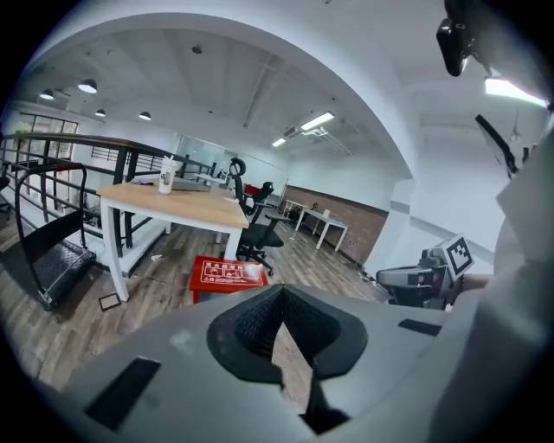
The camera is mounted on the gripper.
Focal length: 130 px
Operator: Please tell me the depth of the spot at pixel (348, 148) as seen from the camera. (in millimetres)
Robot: ~3439 mm.
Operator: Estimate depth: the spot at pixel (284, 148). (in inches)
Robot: ~250.1 in.
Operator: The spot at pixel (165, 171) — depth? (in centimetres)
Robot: ~54.7 cm.
